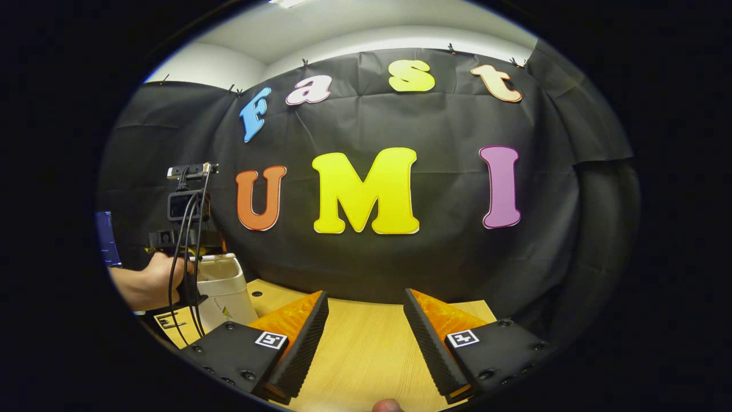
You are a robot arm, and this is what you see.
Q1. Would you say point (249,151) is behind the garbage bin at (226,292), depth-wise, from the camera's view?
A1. yes

